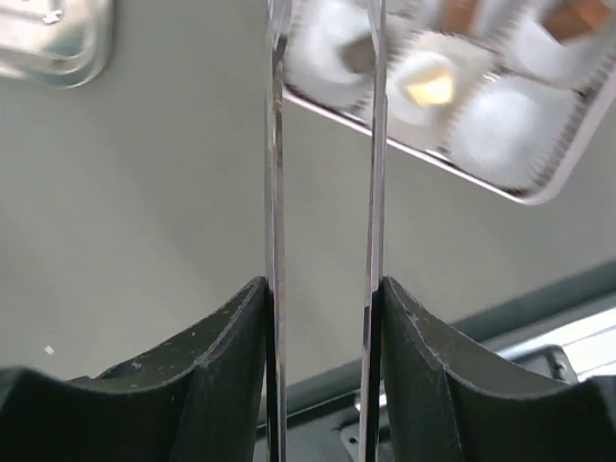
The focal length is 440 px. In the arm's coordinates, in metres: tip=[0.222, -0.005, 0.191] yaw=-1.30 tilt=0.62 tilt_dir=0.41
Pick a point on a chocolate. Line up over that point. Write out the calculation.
Chocolate: pixel (583, 15)
Spot straight below the gripper: (351, 189)
Gap right in the picture ≈ 0.131 m
Gap up in the picture ≈ 0.111 m
Picture right, in the arm's axes = (cos(yaw), sin(yaw)) = (cos(-1.30), sin(-1.30)) = (0.267, -0.964)
Picture up, in the arm's axes = (-sin(yaw), cos(yaw)) = (0.964, 0.267)
Move = gap right * picture right + gap up * picture up = 0.131 * (0.267, -0.964) + 0.111 * (0.964, 0.267) = (0.142, -0.097) m
New position = tip + move = (0.222, -0.005) + (0.142, -0.097) = (0.364, -0.102) m
Distance to move = sqrt(0.142^2 + (-0.097)^2) = 0.172 m
Already lined up (within 0.02 m)? 0.172 >= 0.02, so no
